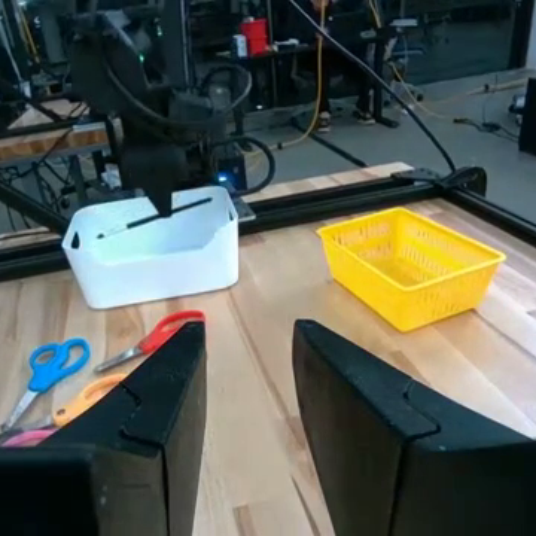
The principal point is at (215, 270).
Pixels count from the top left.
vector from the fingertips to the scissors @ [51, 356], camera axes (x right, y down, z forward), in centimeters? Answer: [-17.0, 7.4, 37.3]
